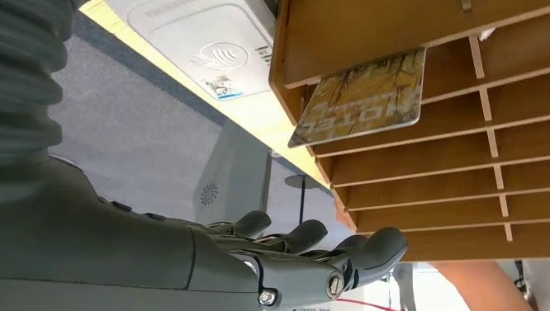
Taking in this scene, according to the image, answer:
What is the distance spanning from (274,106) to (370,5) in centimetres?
17.5

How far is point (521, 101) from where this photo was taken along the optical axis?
0.16m

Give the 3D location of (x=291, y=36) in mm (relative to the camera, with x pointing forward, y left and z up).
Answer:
(214, -11, 72)

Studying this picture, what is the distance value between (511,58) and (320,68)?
90mm

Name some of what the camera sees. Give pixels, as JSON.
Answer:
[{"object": "room key", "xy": [362, 98]}, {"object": "card reader", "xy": [197, 32]}]

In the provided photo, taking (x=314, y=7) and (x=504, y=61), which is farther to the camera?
(x=314, y=7)

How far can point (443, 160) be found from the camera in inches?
7.97

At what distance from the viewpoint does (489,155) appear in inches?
7.34

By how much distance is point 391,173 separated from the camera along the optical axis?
0.22 meters

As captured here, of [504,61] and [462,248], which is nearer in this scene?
[504,61]

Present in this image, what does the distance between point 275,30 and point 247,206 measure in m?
1.25

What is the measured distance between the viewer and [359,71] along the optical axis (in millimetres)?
174

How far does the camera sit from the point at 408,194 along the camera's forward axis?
23.6 cm

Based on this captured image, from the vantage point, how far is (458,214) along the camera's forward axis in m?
0.23

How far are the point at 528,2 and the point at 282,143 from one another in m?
0.31

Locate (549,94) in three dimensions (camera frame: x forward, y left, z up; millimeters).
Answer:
(157, -129, 29)

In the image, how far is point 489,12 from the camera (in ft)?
0.47
